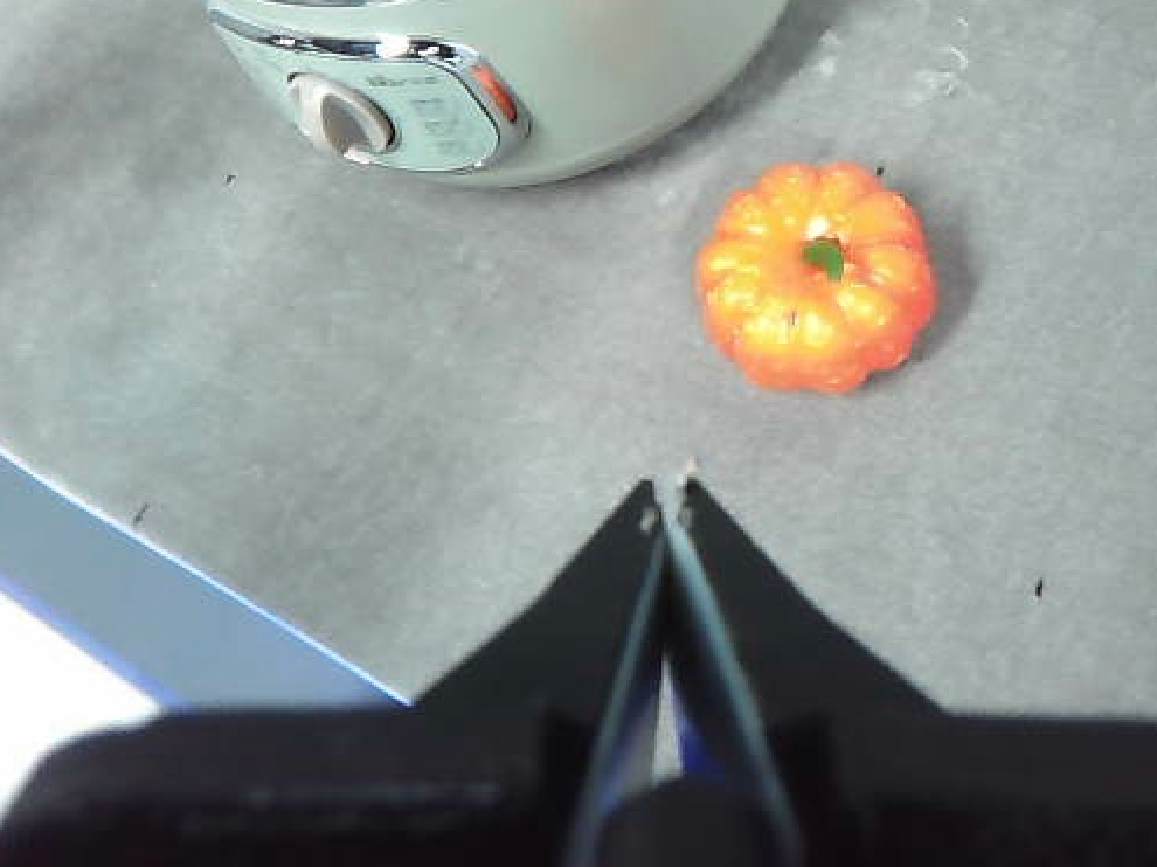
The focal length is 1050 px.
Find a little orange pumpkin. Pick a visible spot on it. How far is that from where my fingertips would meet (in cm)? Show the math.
Where the fingertips would meet: pixel (667, 505), depth ≈ 13.4 cm
Little orange pumpkin: pixel (814, 265), depth ≈ 34.9 cm
Forward = object depth - fingertip depth = 34.9 - 13.4 = 21.5 cm
Right of the fingertips ≈ 4.9 cm
Down from the fingertips ≈ -3.8 cm
Total distance = √(forward² + right² + down²) = √(21.5² + 4.9² + (-3.8)²) = 22.4 cm
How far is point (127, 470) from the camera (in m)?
0.445
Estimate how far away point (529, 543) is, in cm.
39.1
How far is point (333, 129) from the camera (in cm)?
37.6
